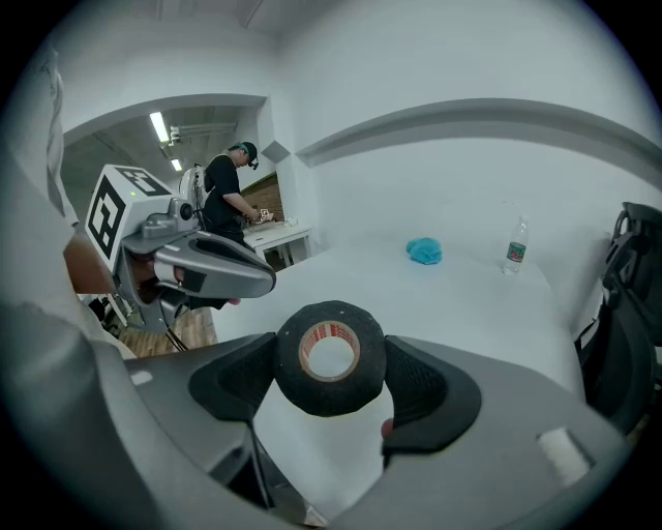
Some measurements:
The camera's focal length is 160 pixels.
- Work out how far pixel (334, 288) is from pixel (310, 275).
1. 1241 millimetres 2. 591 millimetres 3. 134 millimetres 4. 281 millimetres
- 3
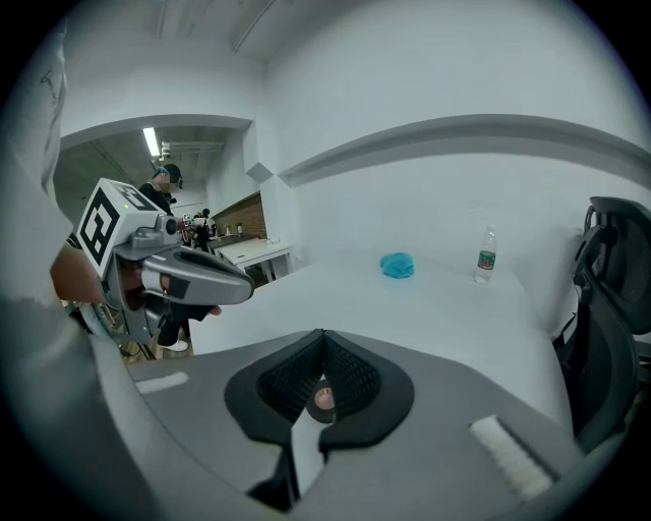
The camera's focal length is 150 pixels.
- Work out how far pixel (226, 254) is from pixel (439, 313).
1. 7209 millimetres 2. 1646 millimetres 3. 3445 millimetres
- 2
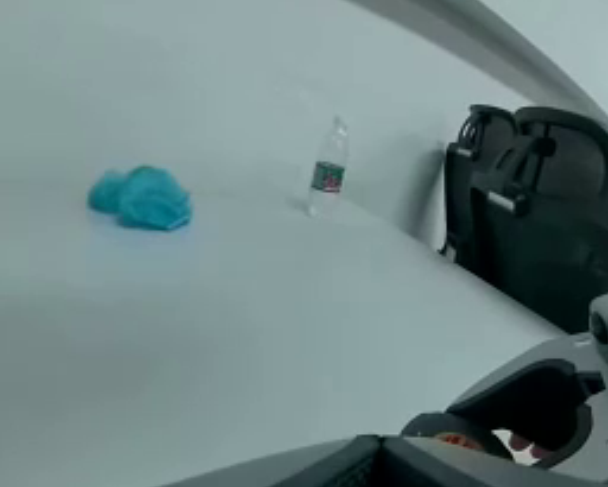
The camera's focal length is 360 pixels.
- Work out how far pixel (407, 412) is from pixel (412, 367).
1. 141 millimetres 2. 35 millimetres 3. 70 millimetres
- 3
